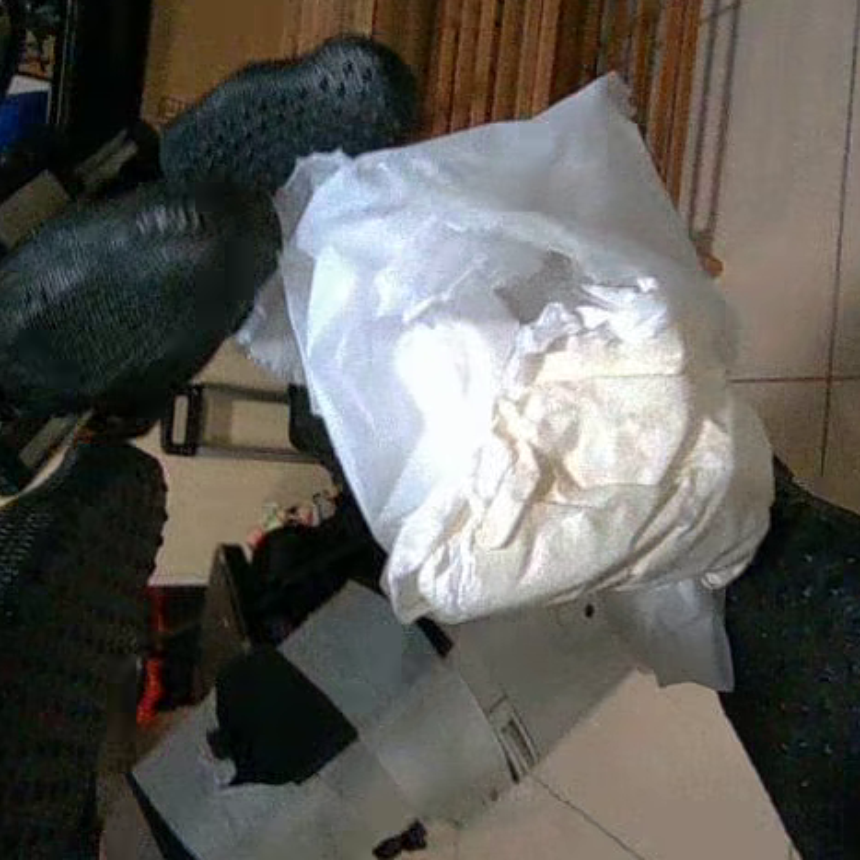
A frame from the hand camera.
1. Is the white tissue wad's width under 0.074 m? Yes or no?
Yes.
